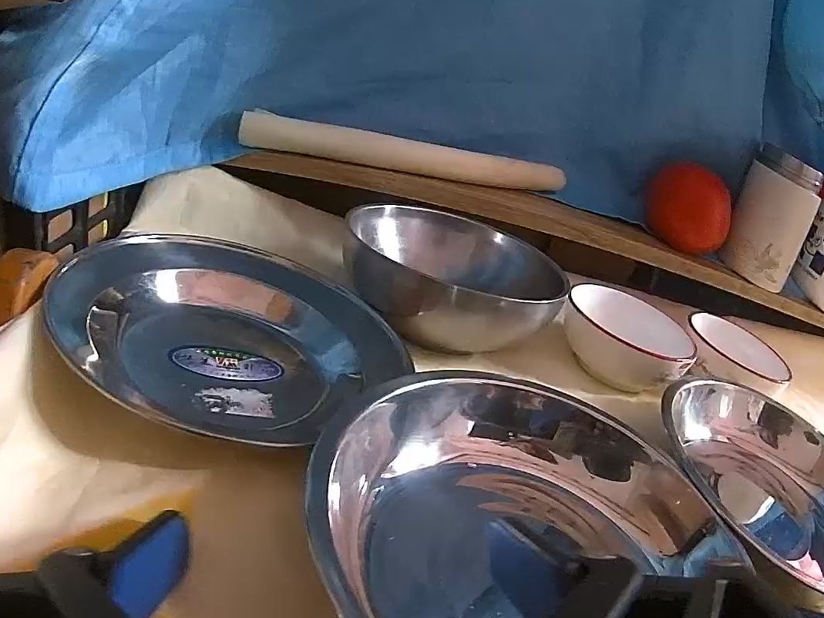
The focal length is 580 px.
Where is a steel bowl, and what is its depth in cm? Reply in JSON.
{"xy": [450, 287], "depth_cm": 25.4}
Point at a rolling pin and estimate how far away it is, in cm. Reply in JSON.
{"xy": [396, 149], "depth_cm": 34.2}
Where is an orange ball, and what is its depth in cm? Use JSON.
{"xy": [686, 208], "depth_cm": 35.2}
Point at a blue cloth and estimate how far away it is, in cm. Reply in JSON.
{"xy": [411, 11], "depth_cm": 32.4}
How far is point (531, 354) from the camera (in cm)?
31.9
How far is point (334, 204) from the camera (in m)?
0.384
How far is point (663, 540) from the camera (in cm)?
18.2
